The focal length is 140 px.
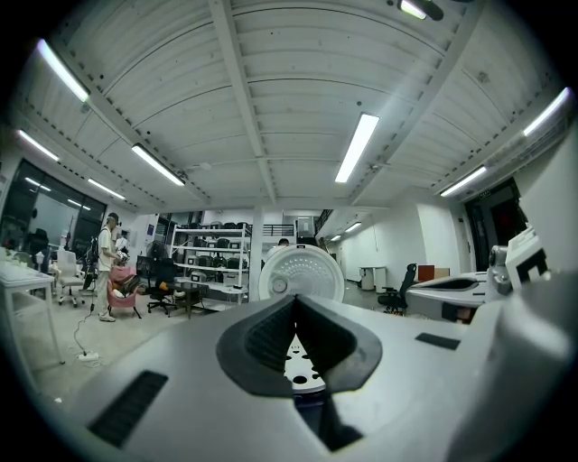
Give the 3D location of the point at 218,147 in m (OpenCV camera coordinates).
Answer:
(-1.187, -1.311, 1.821)

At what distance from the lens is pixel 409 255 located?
2.69m

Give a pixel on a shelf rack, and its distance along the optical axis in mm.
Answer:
(212, 244), 2933 mm

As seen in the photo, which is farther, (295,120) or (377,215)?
(377,215)

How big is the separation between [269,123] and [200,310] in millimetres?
3603

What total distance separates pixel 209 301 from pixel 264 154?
10.389 ft

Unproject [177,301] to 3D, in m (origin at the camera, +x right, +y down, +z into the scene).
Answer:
(-2.348, 1.471, 2.101)

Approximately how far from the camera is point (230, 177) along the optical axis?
8.563 ft

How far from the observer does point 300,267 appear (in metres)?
0.43

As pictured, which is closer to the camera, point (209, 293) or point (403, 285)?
point (403, 285)

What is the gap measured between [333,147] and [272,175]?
1290mm

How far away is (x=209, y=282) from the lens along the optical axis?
2.68m

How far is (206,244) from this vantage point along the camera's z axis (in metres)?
2.95

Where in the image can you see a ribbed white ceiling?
(289, 90)

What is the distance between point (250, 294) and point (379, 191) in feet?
12.85

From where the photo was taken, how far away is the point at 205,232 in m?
2.88

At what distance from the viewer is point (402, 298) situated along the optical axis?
6.721ft

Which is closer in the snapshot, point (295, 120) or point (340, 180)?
point (295, 120)

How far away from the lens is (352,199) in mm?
3223
